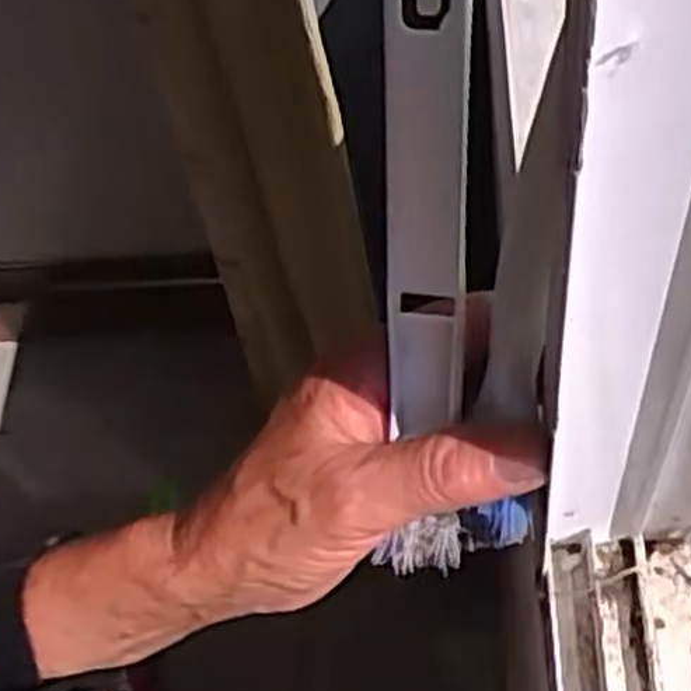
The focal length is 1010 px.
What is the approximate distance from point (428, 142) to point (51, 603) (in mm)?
181

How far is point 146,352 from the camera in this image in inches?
58.37

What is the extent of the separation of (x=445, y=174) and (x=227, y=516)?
0.11 meters

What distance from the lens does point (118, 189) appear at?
127.4 centimetres

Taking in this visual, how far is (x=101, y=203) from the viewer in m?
1.30

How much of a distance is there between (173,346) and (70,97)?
449 mm

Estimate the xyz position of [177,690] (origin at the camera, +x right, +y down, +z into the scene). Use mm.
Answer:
(-218, 454, 1388)

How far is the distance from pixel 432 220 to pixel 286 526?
0.297 ft

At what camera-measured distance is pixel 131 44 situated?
1.03 metres

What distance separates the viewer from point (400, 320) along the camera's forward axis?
0.879 ft

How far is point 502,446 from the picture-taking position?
25.1 cm

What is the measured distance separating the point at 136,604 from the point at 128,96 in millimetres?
889

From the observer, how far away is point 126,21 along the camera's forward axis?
985 millimetres

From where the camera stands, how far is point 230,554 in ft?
0.92

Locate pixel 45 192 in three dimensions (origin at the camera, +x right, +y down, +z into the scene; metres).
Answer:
(-0.371, -0.192, 1.289)

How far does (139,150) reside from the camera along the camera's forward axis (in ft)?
3.94

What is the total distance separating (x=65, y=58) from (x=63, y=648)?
2.843 ft

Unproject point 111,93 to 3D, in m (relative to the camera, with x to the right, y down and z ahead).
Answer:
(-0.251, -0.274, 1.105)
